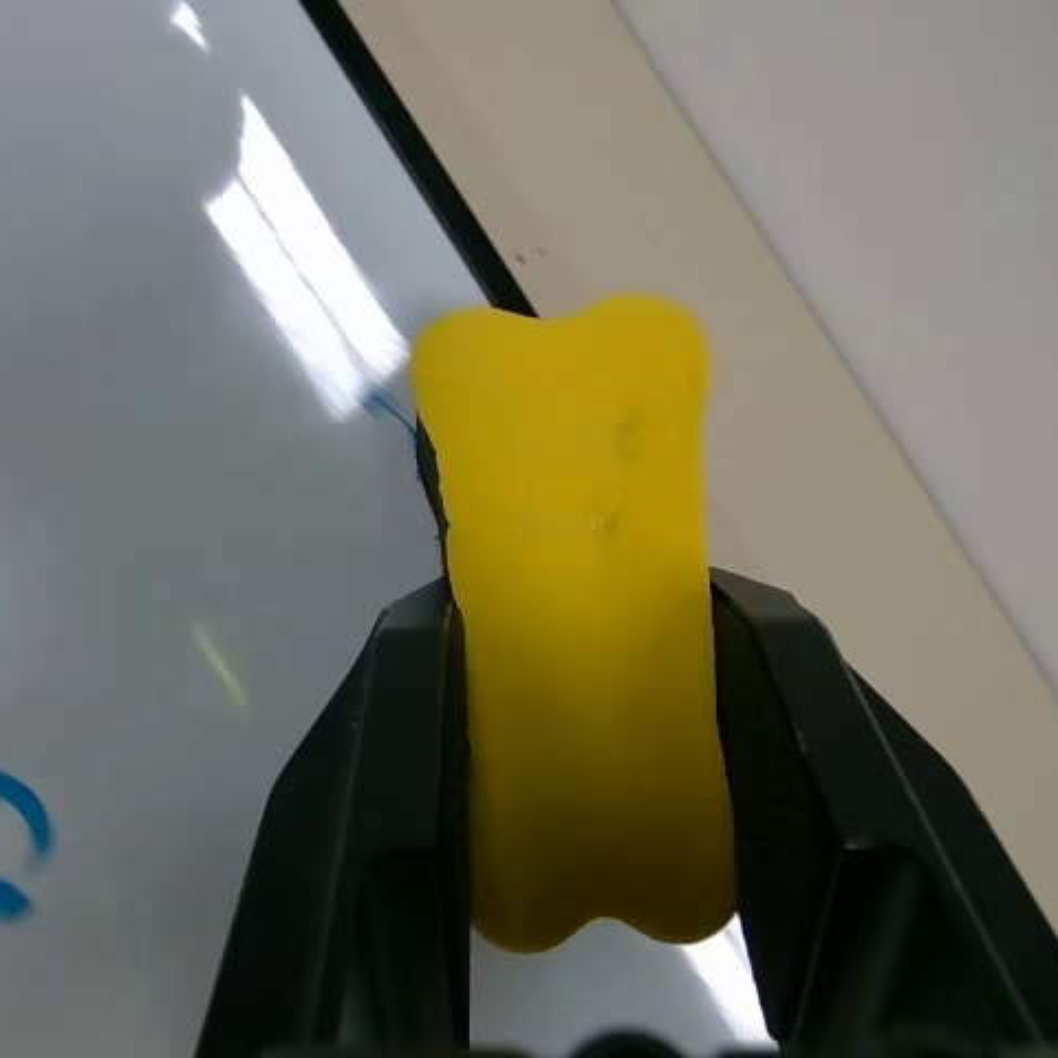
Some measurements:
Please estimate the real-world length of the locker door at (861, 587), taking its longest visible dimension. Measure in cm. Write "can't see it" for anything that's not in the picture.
can't see it

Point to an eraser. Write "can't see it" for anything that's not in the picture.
(571, 441)

